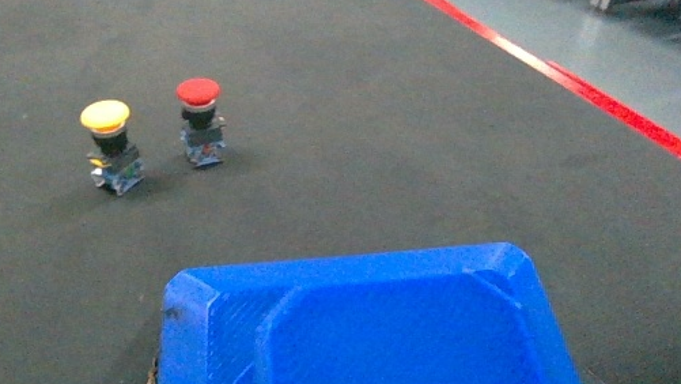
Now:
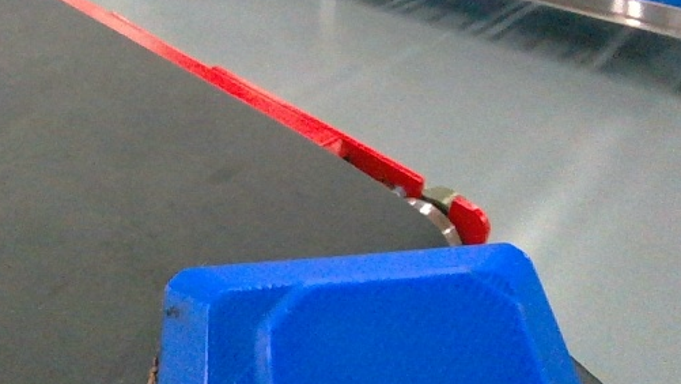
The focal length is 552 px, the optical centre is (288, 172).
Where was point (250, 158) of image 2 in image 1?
[602, 152]
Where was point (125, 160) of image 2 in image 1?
[476, 127]
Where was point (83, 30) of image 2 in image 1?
[414, 8]
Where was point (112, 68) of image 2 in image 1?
[447, 46]
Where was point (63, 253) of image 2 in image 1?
[435, 192]
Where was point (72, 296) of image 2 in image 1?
[451, 228]
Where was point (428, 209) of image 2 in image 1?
out of view
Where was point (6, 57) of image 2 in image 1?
[350, 20]
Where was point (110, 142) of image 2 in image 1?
[459, 109]
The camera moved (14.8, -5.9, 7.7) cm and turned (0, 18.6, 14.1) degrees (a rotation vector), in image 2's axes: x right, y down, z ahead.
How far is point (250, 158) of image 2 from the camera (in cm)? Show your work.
In image 1: (602, 152)
Lens distortion: small
With the camera's turn undone = (602, 152) rotated by (0, -18.6, -14.1) degrees = (385, 107)
Disparity in x = 385 − 250 = 135 px
Pixels from centre = 385 − 288 = 97 px
Depth = (focal length × move right − pixels from centre × move ahead) / disparity = (552 × 14.8 − 97 × 7.7) / 135 = (8169.6 − 746.9) / 135 = 7422.7 / 135 = 55.0 cm
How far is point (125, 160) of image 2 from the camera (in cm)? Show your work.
In image 1: (476, 127)
Lens distortion: small
With the camera's turn undone = (476, 127) rotated by (0, -18.6, -14.1) degrees = (276, 108)
Disparity in x = 276 − 125 = 151 px
Pixels from centre = 276 − 288 = -12 px
Depth = (focal length × move right − pixels from centre × move ahead) / disparity = (552 × 14.8 − (-12) × 7.7) / 151 = (8169.6 − (-92.4)) / 151 = 8262 / 151 = 54.7 cm
